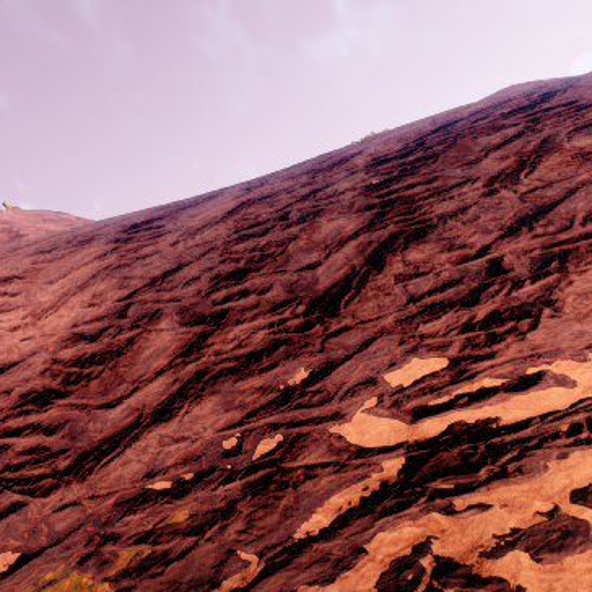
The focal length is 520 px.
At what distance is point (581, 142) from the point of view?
24.7ft

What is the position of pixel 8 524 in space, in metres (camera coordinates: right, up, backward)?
(-2.50, -1.98, -4.05)

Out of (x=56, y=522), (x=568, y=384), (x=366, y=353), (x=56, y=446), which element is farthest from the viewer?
(x=56, y=446)

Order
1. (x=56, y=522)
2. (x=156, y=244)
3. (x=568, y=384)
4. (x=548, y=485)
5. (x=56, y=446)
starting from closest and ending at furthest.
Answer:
(x=548, y=485)
(x=568, y=384)
(x=56, y=522)
(x=56, y=446)
(x=156, y=244)

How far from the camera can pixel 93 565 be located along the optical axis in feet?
10.3

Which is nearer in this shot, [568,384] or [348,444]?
[568,384]

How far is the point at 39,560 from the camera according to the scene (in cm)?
343

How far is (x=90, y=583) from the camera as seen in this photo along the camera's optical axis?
2964 mm

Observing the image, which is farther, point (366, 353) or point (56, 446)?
point (56, 446)

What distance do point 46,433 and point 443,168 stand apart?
6.65m

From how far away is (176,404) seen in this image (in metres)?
5.12

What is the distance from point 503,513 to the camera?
2.30 meters

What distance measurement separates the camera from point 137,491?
3.87 m

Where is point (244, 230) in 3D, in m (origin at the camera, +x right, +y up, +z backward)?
(-0.89, 1.05, -8.77)

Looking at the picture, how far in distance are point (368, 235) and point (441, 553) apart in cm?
528

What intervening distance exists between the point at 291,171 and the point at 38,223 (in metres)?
20.0

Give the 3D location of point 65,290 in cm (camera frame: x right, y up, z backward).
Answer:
(-399, 9, -866)

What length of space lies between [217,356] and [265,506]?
109 inches

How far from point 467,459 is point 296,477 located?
1080 millimetres

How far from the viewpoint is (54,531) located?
374 cm

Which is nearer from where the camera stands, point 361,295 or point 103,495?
point 103,495

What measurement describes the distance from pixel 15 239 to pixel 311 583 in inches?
984

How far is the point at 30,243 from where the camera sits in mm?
12059
